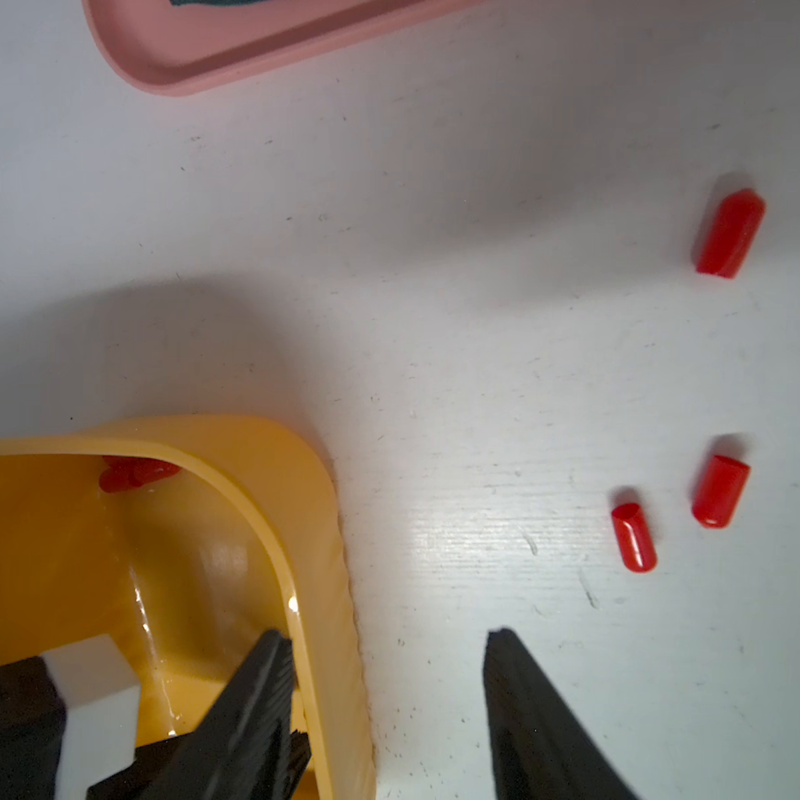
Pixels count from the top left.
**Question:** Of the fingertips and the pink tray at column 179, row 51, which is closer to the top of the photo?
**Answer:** The pink tray at column 179, row 51.

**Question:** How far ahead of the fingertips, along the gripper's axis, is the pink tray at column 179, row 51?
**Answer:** 14.8 cm.

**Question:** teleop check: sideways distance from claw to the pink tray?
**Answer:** 8.0 cm left.

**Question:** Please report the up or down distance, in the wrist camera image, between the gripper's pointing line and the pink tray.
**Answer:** 12.2 cm up.

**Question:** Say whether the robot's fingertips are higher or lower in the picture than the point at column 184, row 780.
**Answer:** Higher.

